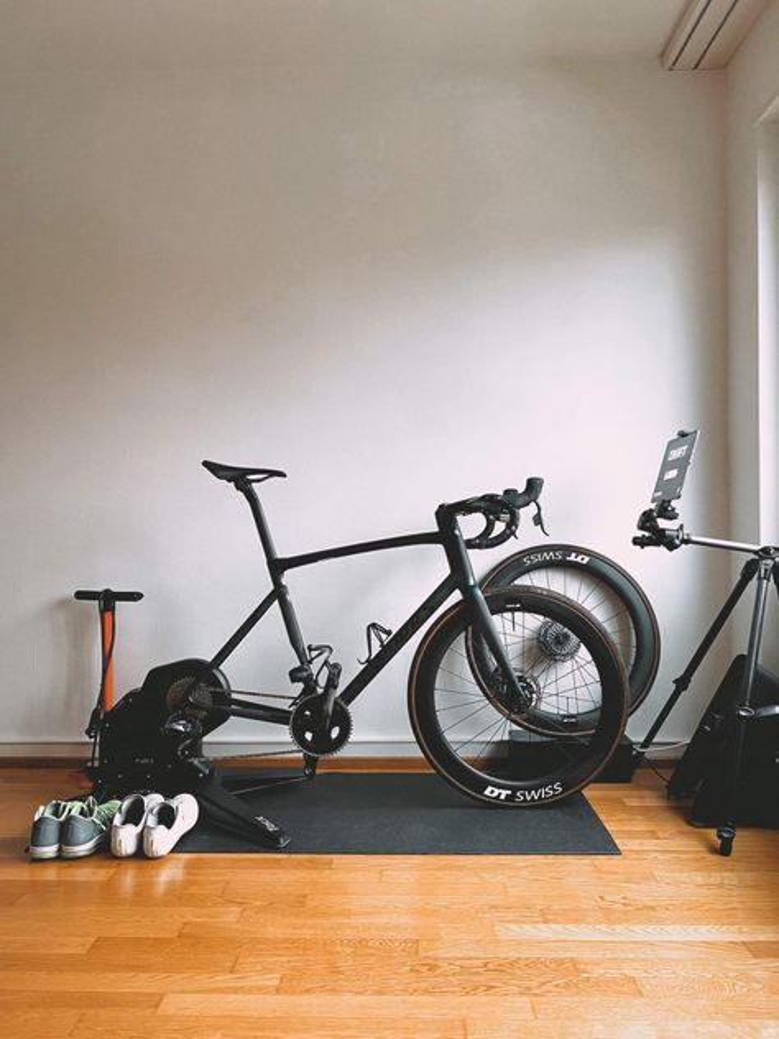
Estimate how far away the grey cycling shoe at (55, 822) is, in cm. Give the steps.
Edges: (89, 796), (40, 861)
True span across the view ≈ 22.4 cm
Apparent span = √((89 − 40)² + (861 − 796)²) = 81 px
Focal length ≈ 850 px
Distance = focal length × true span ÷ apparent span = 850 × 22.4 ÷ 81 = 235.1 cm
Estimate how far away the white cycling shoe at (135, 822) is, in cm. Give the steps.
Edges: (147, 794), (118, 858)
True span across the view ≈ 20.0 cm
Apparent span = √((147 − 118)² + (858 − 794)²) = 70 px
Distance = focal length × true span ÷ apparent span = 850 × 20.0 ÷ 70 = 242.9 cm
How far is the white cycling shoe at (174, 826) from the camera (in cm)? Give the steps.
Edges: (194, 796), (142, 852)
True span across the view ≈ 21.7 cm
Apparent span = √((194 − 142)² + (852 − 796)²) = 76 px
Distance = focal length × true span ÷ apparent span = 850 × 21.7 ÷ 76 = 242.7 cm
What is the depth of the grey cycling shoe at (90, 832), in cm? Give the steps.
Edges: (92, 797), (69, 859)
True span across the view ≈ 18.5 cm
Apparent span = √((92 − 69)² + (859 − 797)²) = 66 px
Distance = focal length × true span ÷ apparent span = 850 × 18.5 ÷ 66 = 238.3 cm
